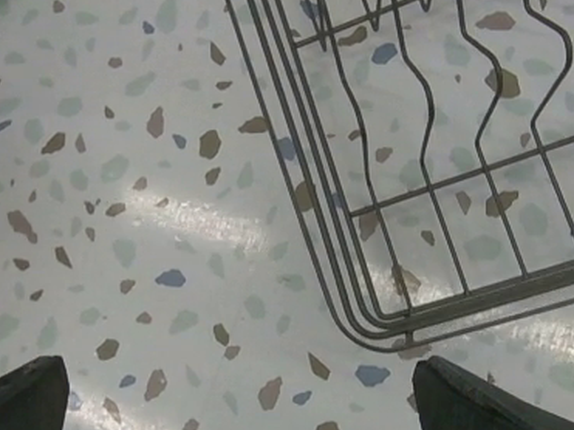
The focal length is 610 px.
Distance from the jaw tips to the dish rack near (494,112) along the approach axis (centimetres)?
22 centimetres
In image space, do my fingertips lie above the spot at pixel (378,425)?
yes
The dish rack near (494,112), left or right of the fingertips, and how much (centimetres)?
15 centimetres right
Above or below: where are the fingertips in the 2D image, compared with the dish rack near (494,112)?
below
